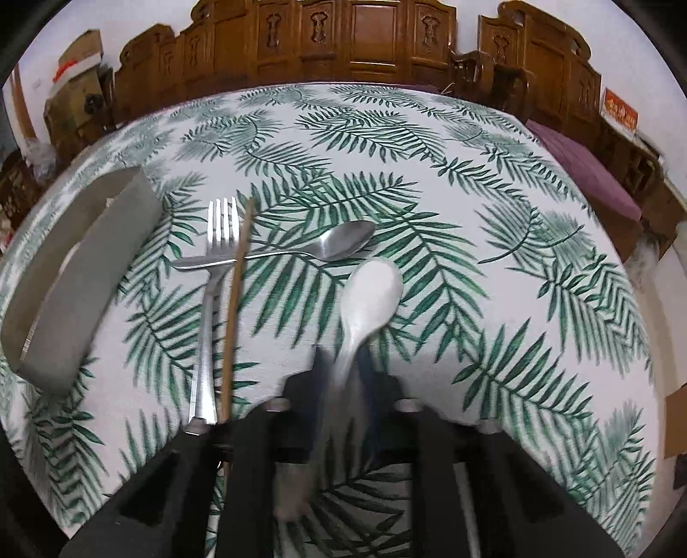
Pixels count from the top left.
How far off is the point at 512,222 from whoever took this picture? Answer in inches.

7.5 inches.

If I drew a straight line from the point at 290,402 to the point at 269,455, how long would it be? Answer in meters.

0.023 meters.

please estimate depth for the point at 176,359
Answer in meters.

0.129 meters.

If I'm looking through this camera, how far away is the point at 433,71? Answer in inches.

31.0 inches.

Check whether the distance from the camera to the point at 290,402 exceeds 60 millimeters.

Yes.

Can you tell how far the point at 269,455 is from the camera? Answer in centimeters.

5.8 centimeters.

